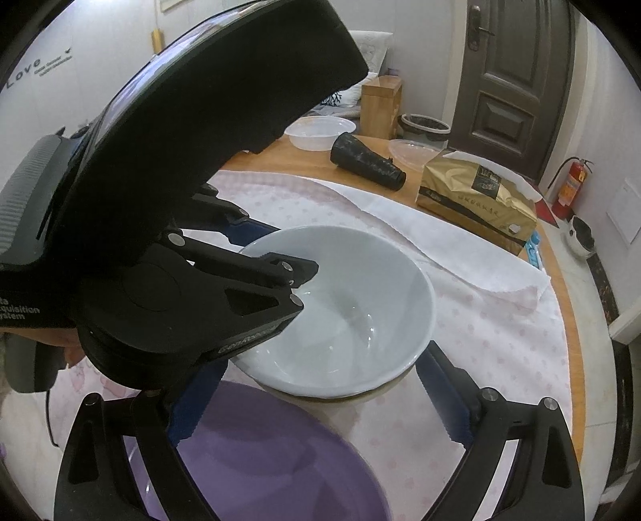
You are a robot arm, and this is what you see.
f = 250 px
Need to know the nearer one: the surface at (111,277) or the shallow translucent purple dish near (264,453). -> the surface at (111,277)
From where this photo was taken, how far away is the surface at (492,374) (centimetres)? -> 15.9 centimetres
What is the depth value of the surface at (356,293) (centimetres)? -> 17.1 centimetres
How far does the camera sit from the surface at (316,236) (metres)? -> 0.168 metres
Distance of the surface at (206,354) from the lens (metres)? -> 0.063 metres
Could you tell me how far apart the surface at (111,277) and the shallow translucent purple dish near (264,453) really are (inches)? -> 5.9 inches
